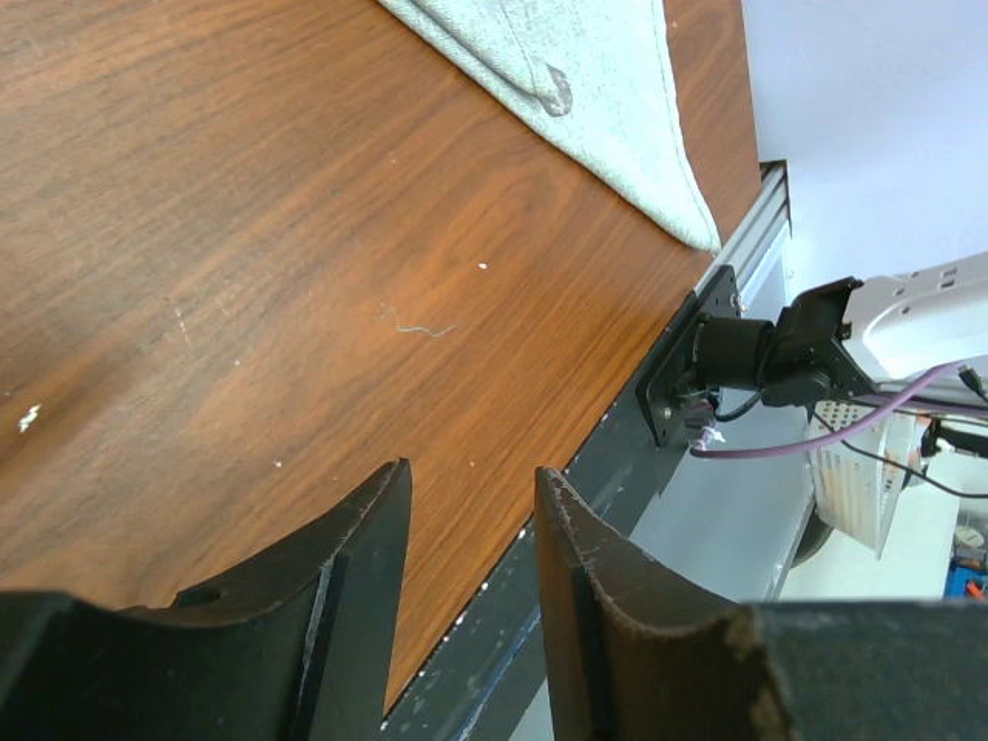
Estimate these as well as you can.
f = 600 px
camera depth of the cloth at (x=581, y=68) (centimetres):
37.6
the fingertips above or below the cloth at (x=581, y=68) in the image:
below
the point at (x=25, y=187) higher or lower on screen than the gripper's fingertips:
higher
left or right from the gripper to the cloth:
right
